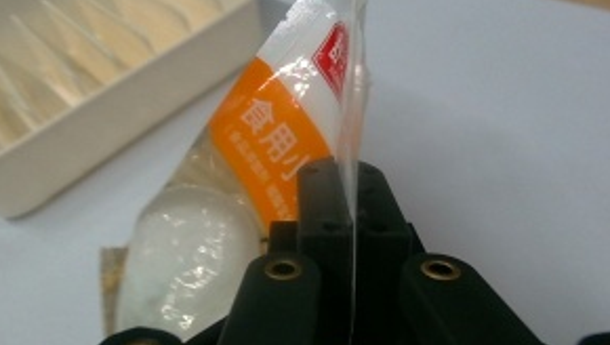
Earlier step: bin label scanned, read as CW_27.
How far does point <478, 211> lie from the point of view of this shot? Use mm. 221
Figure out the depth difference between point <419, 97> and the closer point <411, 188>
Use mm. 43
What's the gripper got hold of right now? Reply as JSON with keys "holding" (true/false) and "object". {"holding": true, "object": "clear plastic packet with an orange and white printed label"}
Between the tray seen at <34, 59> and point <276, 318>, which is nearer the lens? point <276, 318>
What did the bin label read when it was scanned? The bin label read CW_27.
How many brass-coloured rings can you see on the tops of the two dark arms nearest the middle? Two rings.
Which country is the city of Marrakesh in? Marrakesh is in Morocco.
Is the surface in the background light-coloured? Yes, the background surface is a pale whitish colour.
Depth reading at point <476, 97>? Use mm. 273
